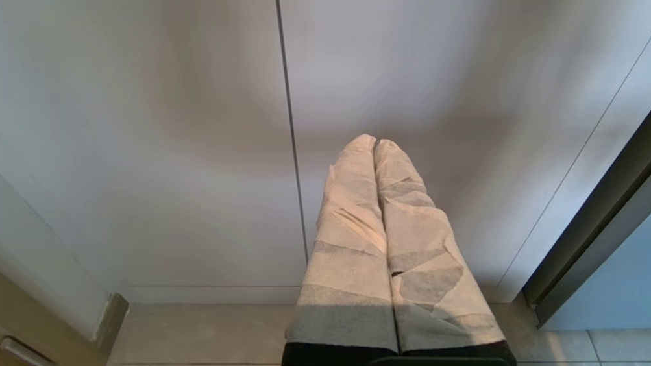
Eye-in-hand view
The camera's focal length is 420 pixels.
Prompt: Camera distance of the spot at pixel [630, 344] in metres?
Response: Approx. 1.022 m

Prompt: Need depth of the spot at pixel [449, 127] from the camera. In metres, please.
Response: Approx. 0.614 m

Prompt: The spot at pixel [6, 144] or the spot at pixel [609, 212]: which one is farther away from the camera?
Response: The spot at pixel [609, 212]

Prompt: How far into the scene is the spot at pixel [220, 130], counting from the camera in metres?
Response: Approx. 0.607 m

